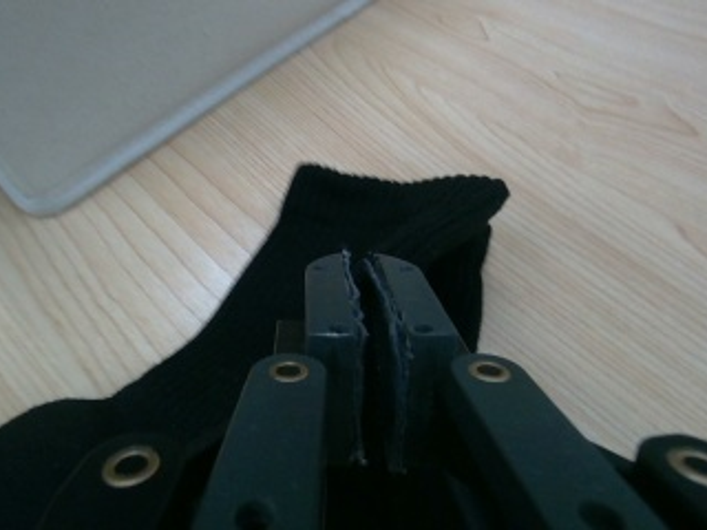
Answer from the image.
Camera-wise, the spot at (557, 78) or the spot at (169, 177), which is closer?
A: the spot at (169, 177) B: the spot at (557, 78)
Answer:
A
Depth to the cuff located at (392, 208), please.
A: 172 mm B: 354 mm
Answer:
A
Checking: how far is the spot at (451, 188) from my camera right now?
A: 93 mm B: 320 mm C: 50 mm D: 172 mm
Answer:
D
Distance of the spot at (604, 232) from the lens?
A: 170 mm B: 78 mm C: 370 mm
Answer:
A
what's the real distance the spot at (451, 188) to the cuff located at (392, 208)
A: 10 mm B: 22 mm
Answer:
B
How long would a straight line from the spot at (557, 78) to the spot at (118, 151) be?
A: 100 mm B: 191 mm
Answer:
B
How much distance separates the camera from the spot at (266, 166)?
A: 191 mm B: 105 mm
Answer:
A
